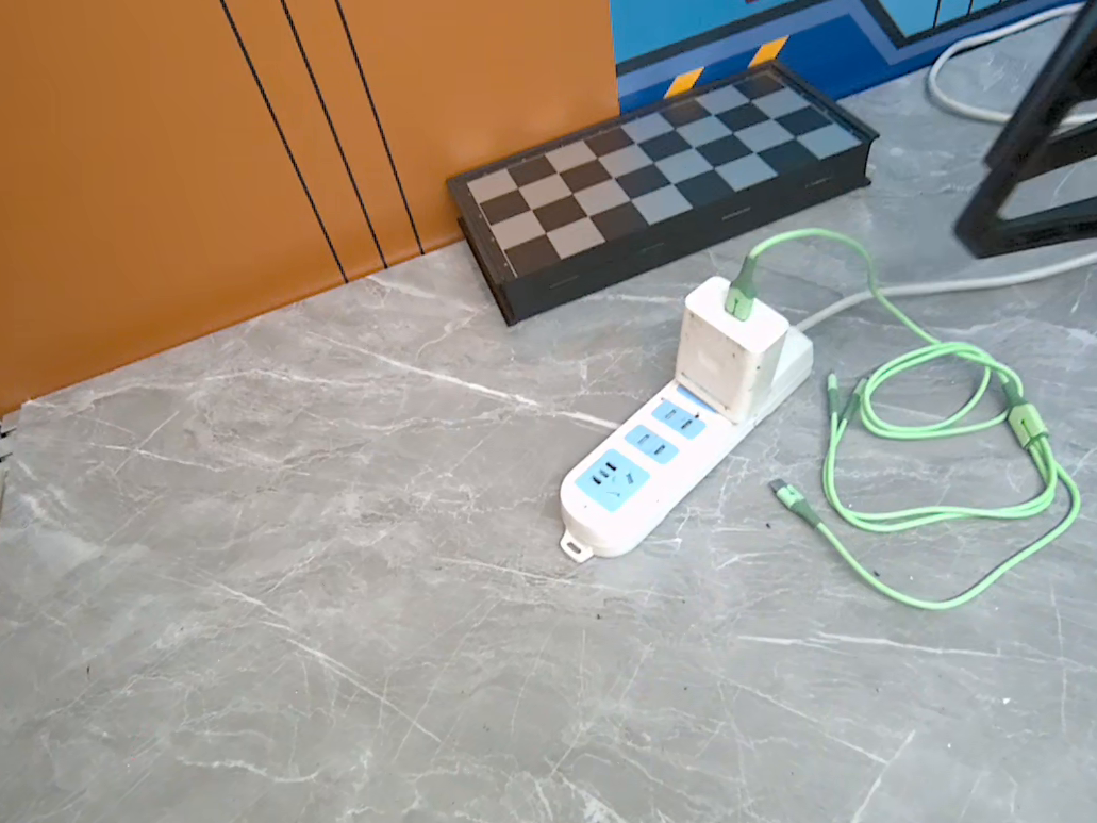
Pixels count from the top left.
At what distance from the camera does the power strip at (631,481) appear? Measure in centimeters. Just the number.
40.8
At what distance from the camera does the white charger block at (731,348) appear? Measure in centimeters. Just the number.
38.6
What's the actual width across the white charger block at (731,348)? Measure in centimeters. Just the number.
5.8
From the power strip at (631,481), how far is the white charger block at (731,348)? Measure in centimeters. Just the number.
8.7
